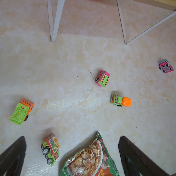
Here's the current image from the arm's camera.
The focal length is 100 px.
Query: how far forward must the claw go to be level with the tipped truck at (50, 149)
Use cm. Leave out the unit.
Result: 7.9
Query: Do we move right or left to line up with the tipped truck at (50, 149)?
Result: left
